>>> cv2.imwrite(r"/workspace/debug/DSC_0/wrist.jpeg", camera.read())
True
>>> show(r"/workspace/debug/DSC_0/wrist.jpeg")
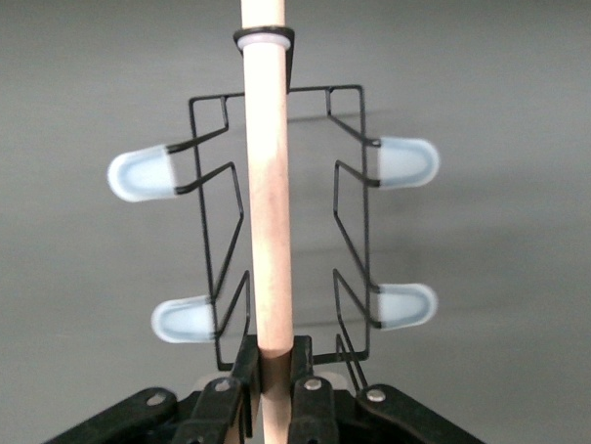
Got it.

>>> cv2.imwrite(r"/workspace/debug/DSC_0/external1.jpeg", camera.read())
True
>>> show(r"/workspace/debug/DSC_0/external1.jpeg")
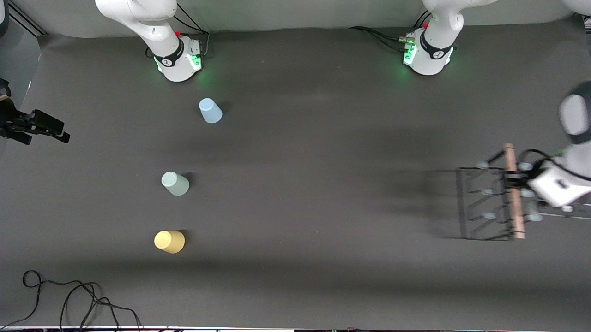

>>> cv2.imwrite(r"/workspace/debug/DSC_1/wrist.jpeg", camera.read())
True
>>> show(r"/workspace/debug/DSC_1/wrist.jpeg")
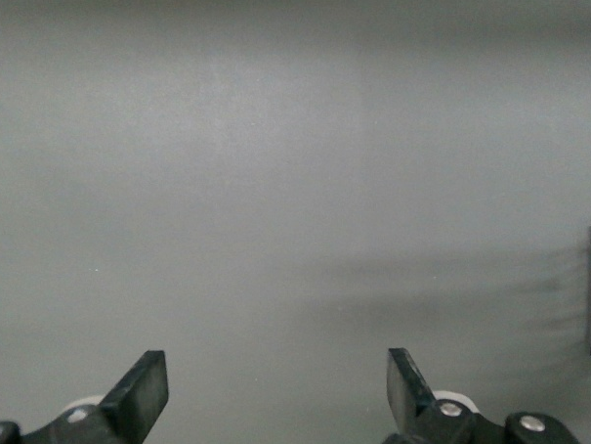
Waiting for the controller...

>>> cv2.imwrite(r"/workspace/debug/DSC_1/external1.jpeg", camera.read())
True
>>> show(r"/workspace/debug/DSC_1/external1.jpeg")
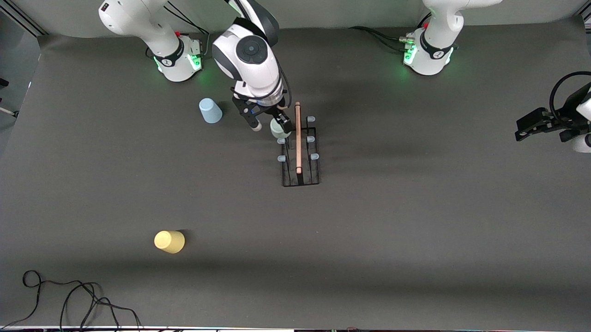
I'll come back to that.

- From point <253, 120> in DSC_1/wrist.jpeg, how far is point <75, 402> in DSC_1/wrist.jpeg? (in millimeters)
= 555
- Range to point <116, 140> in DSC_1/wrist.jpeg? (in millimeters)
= 572
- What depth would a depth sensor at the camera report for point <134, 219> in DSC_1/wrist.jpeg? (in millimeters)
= 589
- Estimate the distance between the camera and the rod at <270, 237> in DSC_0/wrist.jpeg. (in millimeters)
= 131
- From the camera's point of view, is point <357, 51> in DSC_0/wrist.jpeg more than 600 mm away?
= Nope
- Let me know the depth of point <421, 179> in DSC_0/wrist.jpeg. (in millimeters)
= 142
